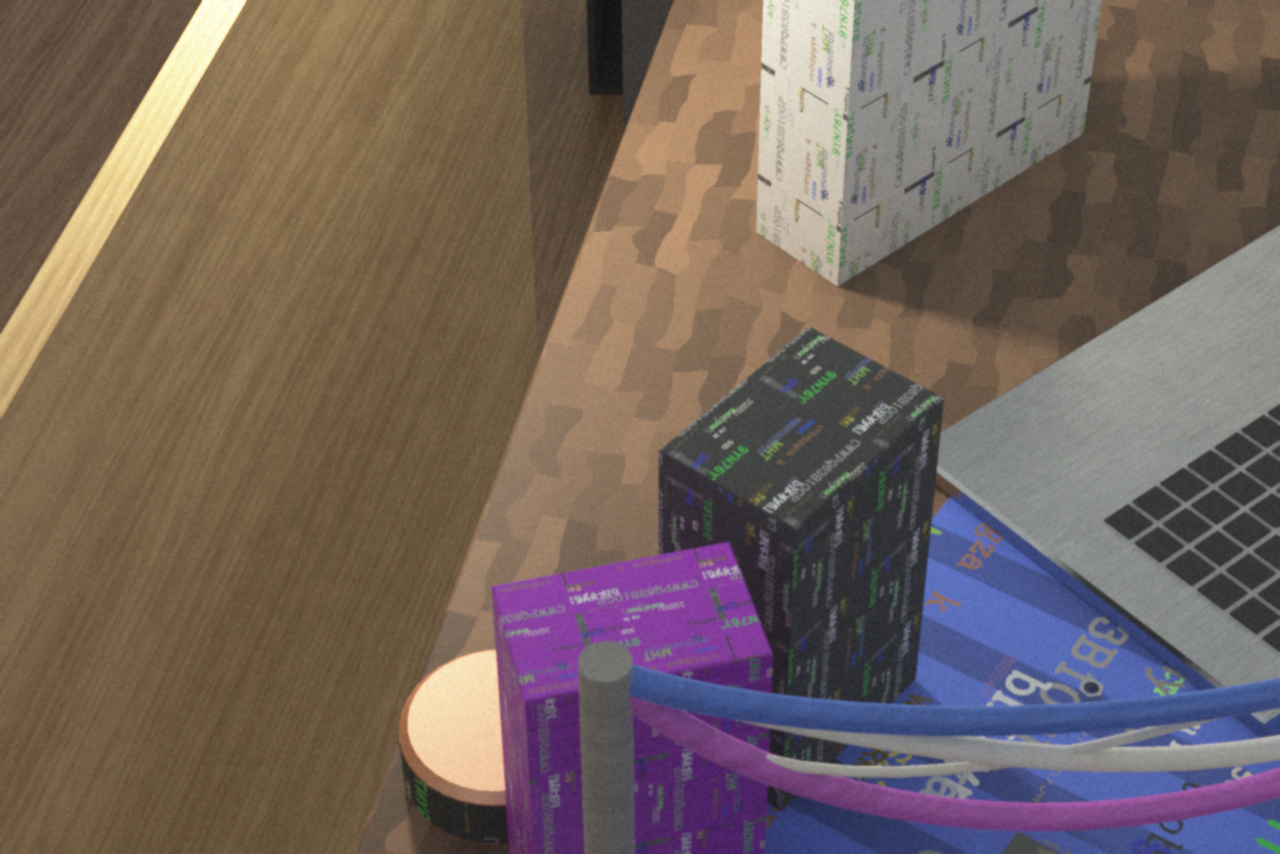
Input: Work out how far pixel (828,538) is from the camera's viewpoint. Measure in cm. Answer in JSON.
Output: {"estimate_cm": 100.2}
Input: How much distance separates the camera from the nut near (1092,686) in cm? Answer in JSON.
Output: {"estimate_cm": 113.9}
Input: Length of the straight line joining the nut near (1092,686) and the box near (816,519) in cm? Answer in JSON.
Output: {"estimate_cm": 21.7}
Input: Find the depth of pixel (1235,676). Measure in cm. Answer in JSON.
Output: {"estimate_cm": 113.0}
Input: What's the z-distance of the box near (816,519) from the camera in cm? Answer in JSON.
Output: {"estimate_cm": 98.6}
